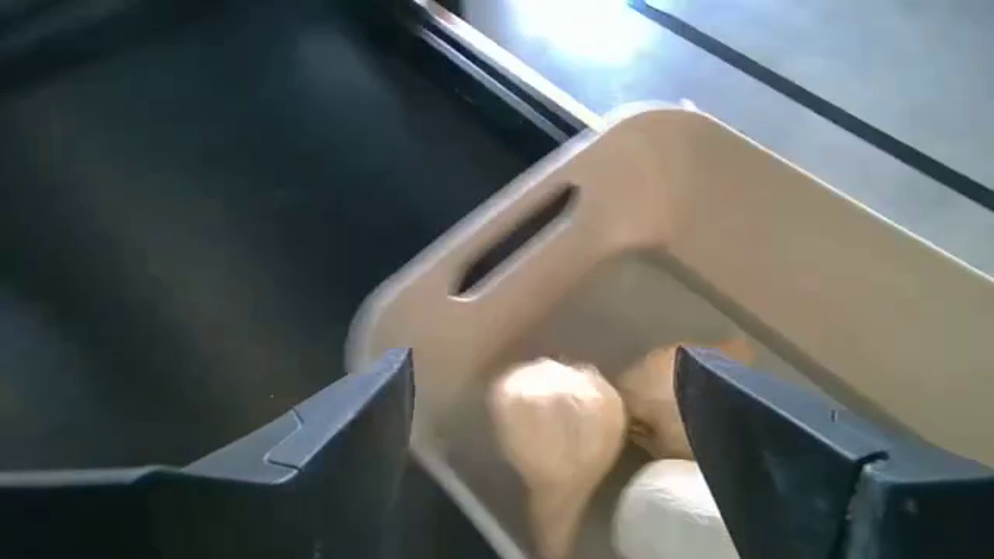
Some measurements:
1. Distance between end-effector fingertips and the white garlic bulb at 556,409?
4.9cm
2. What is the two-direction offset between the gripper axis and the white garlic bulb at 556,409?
right by 0.4cm and down by 3.5cm
